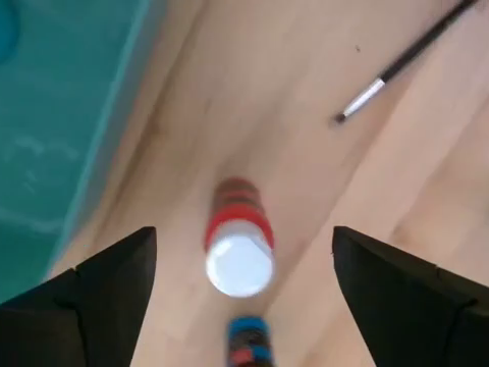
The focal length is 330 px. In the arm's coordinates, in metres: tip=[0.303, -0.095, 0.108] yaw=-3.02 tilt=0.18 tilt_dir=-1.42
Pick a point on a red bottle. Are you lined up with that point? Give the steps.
Red bottle: pixel (239, 240)
Going straight down, the gripper lands at: (240, 214)
Error right in the picture ≈ -0.001 m
Error up in the picture ≈ -0.006 m
Picture right, in the arm's axes = (cos(yaw), sin(yaw)) = (cos(-3.02), sin(-3.02)) = (-0.993, -0.121)
Picture up, in the arm's axes = (-sin(yaw), cos(yaw)) = (0.121, -0.993)
Move = error right * picture right + error up * picture up = -0.001 * (-0.993, -0.121) + (-0.006) * (0.121, -0.993) = (0.000, 0.006) m
New position = tip + move = (0.303, -0.095) + (0.000, 0.006) = (0.303, -0.089) m
Distance to move = sqrt(0.000^2 + 0.006^2) = 0.006 m
Lined up (within 0.02 m)? 0.006 < 0.02, so yes
